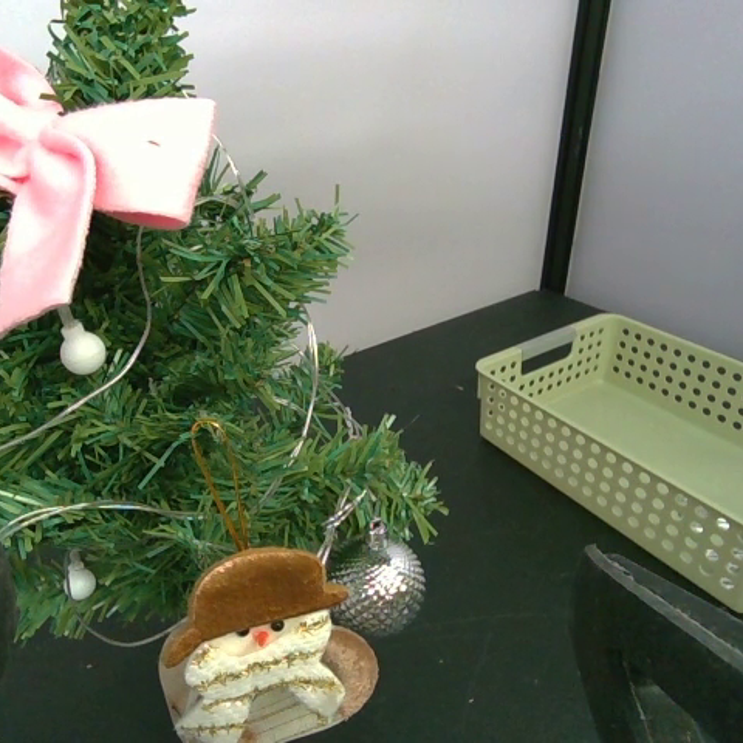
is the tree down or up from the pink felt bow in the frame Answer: down
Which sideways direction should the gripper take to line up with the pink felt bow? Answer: left
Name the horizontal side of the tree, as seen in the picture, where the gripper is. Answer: right
